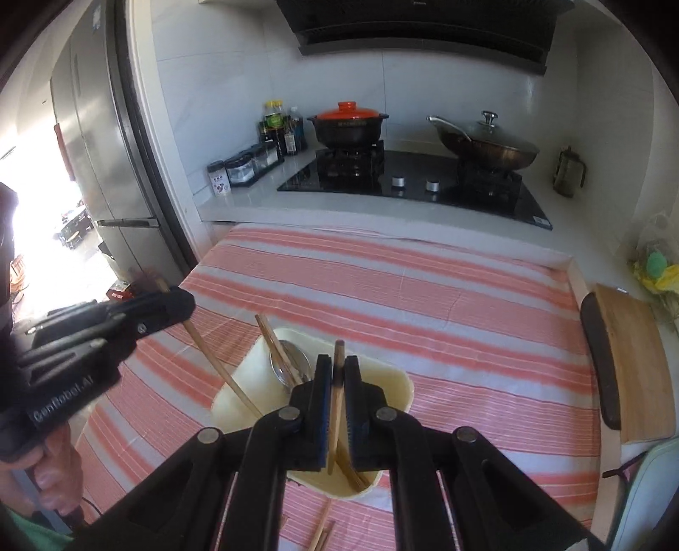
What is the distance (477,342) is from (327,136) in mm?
678

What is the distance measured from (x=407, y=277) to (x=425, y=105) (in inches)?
29.88

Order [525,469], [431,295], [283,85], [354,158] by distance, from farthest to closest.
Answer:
[283,85], [354,158], [431,295], [525,469]

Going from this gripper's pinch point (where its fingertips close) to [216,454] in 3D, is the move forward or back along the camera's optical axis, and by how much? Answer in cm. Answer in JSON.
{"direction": "back", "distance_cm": 7.3}

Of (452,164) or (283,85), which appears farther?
(283,85)

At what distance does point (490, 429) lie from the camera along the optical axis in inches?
10.31

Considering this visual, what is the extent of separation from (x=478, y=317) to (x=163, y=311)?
43.3cm

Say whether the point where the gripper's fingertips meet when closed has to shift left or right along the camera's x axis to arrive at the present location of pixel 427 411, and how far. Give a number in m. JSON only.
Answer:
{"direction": "right", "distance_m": 0.119}

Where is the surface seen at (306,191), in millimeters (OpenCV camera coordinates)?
(-77, -271, 658)

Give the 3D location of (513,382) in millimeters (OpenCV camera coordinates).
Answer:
(260, 131, 299)

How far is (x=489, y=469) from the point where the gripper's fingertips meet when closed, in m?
0.091

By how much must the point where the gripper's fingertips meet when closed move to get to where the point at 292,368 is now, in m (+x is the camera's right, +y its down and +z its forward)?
(-0.043, 0.039, 0.121)

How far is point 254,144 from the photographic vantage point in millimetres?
865

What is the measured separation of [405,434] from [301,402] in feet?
0.126

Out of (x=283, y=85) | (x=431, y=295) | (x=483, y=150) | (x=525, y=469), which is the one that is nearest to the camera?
(x=525, y=469)

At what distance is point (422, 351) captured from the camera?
364mm

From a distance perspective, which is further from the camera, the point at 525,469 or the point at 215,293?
the point at 215,293

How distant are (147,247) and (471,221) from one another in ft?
3.784

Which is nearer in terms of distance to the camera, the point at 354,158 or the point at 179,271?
the point at 354,158

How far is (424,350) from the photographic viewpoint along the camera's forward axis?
1.195ft

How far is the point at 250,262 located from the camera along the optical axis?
1.803 feet

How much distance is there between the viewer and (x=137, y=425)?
296mm

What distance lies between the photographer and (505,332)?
0.362m

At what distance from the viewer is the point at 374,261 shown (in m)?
0.515

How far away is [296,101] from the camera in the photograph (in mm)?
881

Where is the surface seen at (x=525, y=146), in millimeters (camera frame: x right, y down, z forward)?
(506, -392, 471)

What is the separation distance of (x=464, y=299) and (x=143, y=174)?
89.0cm
